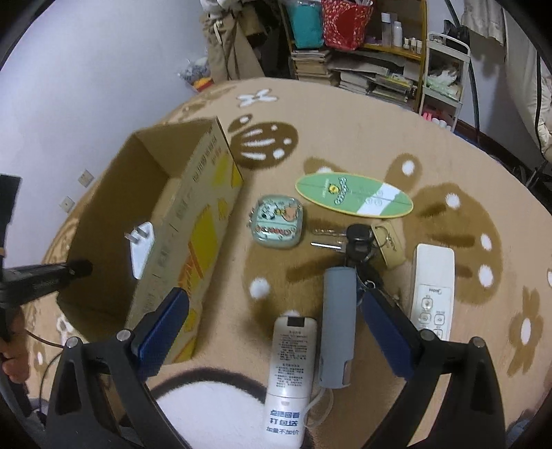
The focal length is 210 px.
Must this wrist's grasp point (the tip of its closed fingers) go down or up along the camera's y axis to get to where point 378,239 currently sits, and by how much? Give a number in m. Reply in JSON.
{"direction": "up", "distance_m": 0.026}

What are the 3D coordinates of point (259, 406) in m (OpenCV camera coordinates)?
(-0.015, 0.170, 0.152)

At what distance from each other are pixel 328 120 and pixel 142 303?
1.165 feet

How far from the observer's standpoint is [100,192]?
19.3 cm

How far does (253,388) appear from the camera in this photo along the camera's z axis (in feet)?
0.538

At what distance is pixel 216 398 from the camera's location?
16.2cm

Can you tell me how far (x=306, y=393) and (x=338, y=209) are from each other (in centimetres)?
19.1

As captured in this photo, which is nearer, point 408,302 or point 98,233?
point 408,302

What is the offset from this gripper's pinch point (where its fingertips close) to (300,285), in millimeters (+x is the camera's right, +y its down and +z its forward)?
(25, 19, 78)

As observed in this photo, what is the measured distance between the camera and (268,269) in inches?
8.73

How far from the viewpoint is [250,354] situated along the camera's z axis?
183 millimetres

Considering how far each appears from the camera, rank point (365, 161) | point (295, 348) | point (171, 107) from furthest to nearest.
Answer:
1. point (171, 107)
2. point (365, 161)
3. point (295, 348)

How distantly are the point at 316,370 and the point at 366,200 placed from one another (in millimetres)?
187

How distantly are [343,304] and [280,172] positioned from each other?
0.599 ft

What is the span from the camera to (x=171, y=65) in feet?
2.832

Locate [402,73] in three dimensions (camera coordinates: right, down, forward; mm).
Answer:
(601, -737, 664)

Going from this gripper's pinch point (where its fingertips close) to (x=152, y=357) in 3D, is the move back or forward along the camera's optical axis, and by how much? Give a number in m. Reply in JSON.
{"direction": "back", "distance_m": 0.068}

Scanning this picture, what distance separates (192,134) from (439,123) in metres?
1.077

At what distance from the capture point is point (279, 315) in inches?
7.75

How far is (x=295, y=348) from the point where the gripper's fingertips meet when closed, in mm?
80

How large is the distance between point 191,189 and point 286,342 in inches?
6.24

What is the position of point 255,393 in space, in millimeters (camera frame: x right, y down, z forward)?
(-18, 158, 160)

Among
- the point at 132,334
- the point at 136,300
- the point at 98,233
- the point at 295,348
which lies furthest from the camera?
the point at 98,233

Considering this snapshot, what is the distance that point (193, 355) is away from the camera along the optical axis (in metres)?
0.191

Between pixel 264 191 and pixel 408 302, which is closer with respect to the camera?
pixel 408 302

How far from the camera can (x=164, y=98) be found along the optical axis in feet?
3.185

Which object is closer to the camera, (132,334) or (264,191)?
(132,334)
